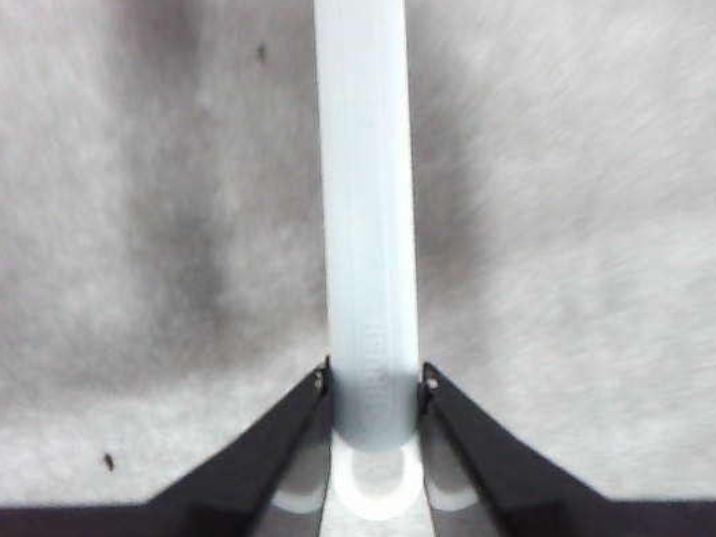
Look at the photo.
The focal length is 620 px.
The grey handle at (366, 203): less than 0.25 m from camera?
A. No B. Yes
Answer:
B
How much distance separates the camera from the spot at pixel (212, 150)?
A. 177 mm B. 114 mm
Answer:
A
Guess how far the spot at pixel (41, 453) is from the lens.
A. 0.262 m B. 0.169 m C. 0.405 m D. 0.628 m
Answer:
B
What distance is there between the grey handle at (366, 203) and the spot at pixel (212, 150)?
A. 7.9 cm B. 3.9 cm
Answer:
A
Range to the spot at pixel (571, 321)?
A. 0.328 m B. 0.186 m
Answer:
B
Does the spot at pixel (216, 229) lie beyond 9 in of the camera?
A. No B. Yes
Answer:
A
